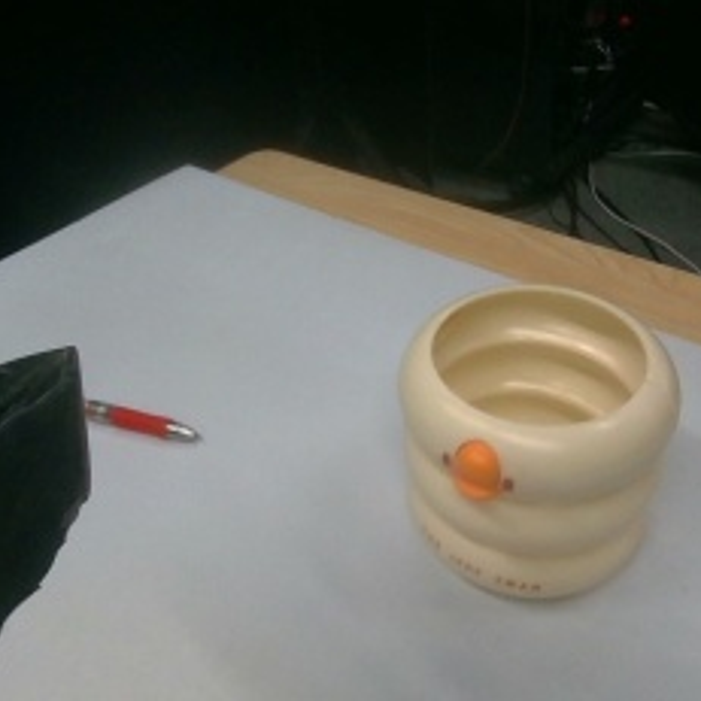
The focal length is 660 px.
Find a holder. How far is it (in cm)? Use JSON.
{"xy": [538, 435], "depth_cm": 21.9}
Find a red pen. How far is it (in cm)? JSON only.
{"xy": [141, 423], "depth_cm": 37.0}
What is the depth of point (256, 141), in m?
1.449
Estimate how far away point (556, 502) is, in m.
0.227
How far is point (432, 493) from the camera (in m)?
0.261
